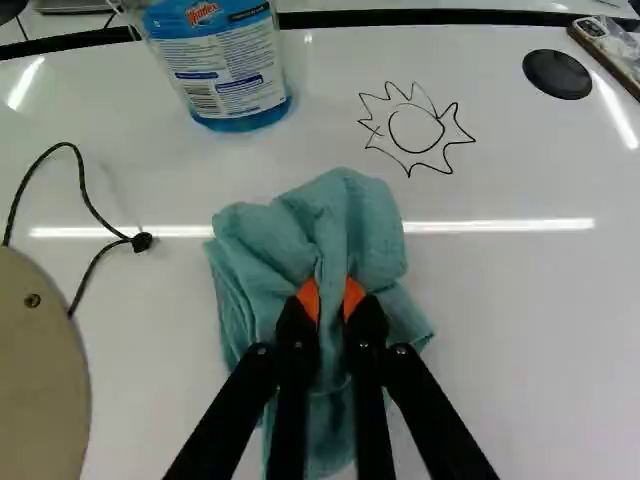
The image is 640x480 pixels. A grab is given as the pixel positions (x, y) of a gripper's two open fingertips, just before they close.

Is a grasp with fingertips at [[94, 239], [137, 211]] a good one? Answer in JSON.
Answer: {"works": true}

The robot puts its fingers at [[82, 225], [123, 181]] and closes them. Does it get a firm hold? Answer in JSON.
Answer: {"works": true}

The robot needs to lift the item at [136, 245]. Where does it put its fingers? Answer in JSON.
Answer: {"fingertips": [[105, 236], [129, 215]]}

